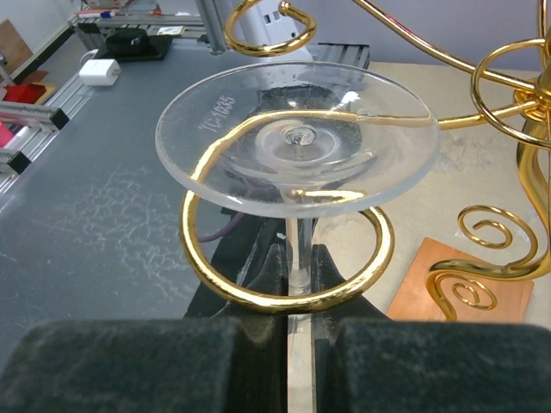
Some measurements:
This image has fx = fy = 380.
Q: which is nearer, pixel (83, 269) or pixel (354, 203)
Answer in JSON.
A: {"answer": "pixel (354, 203)"}
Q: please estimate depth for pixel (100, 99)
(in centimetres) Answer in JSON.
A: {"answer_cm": 75.2}
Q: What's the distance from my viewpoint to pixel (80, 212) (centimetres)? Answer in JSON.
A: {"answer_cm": 57.7}
